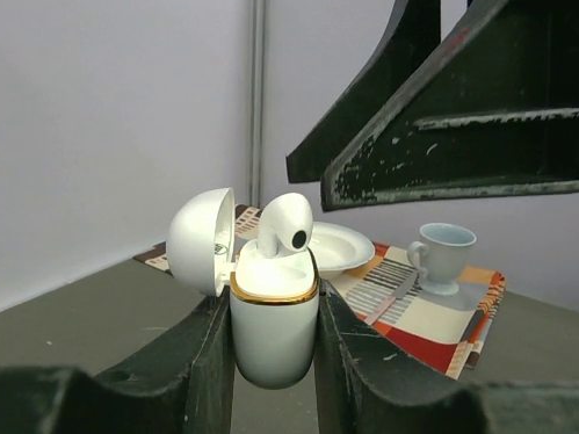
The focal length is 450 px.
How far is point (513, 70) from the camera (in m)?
0.140
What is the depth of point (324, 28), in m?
0.881
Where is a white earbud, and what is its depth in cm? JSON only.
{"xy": [284, 225], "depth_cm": 12.7}
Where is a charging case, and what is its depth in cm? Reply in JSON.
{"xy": [274, 290], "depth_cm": 11.0}
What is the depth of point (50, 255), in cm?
71.7
